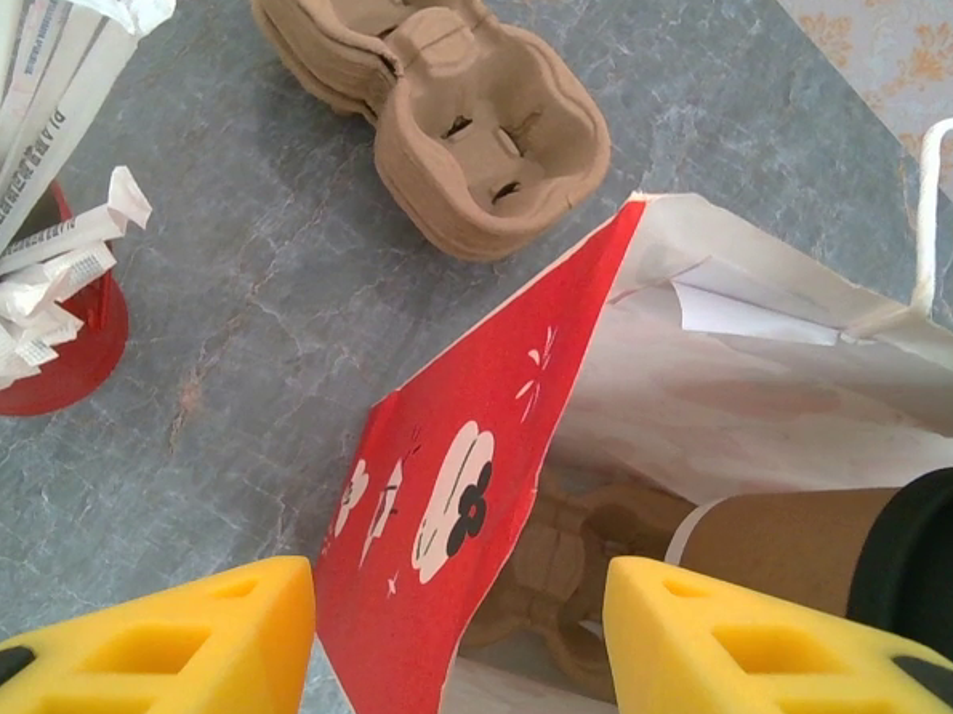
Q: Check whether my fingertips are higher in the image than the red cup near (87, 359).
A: no
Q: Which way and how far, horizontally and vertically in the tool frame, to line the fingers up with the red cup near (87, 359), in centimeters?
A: 16.9 cm left, 5.5 cm down
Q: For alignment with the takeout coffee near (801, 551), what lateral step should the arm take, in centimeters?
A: 9.3 cm right
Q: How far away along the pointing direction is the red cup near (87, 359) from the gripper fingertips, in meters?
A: 0.183 m
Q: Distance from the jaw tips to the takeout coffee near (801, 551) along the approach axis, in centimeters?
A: 6.1 cm
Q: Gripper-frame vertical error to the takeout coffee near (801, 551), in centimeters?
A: 5.0 cm down
